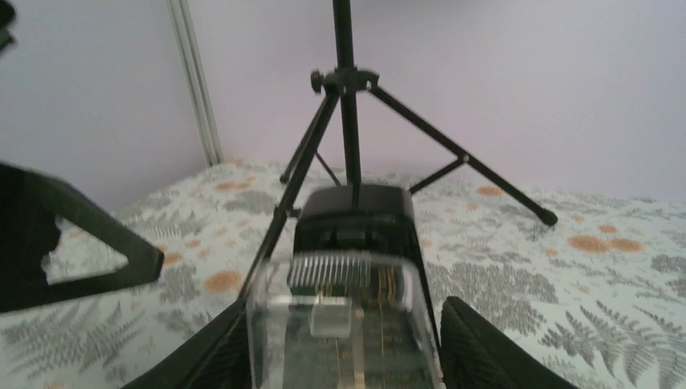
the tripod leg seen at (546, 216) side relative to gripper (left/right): right
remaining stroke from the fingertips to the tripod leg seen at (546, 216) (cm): 33.6
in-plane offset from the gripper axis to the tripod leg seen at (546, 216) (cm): 25.6 to the right and 14.7 down
